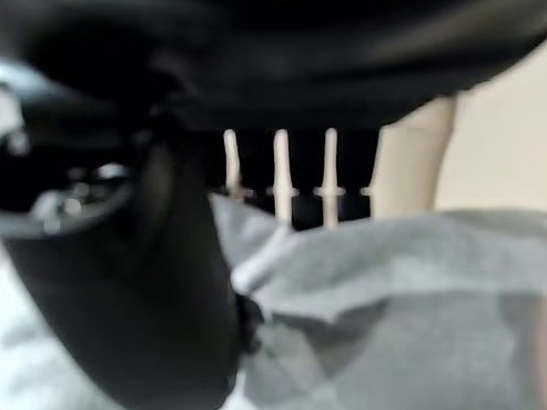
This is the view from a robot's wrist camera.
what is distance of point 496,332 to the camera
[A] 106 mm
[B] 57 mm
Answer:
A
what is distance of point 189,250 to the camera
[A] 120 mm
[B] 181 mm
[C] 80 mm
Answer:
C
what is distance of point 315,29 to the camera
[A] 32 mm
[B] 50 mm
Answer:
B
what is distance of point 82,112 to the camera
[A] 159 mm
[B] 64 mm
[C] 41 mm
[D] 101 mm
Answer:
B
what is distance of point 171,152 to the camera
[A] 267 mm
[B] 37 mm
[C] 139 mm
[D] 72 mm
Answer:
D
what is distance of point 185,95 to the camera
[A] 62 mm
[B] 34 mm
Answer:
A
